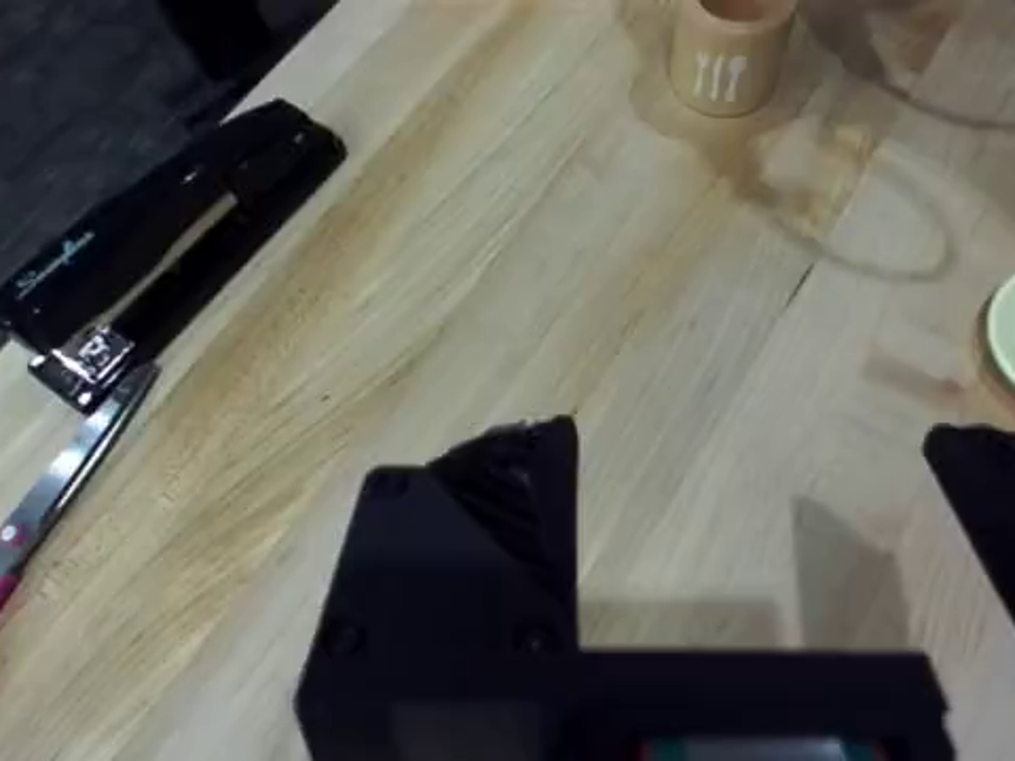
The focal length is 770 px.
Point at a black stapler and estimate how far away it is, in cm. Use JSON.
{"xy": [117, 284], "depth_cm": 33.7}
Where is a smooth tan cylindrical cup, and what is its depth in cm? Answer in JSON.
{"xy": [728, 45], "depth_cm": 37.5}
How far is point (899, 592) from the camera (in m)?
0.32
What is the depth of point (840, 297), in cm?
37.6
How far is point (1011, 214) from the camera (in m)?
0.39
